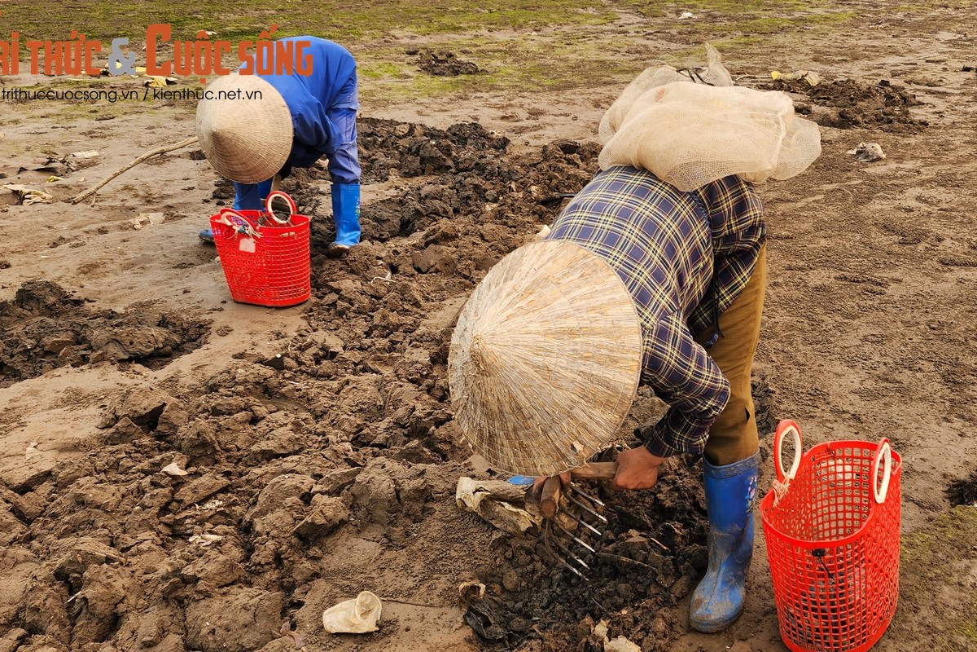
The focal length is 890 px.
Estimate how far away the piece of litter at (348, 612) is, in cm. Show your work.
Edge pixels: (323, 612), (381, 612)
Real size ≈ 17.3 cm
Apparent size = 381 - 323 = 58 px
Depth = focal length · real size / apparent size = 890 · 17.3 / 58 = 265.5 cm
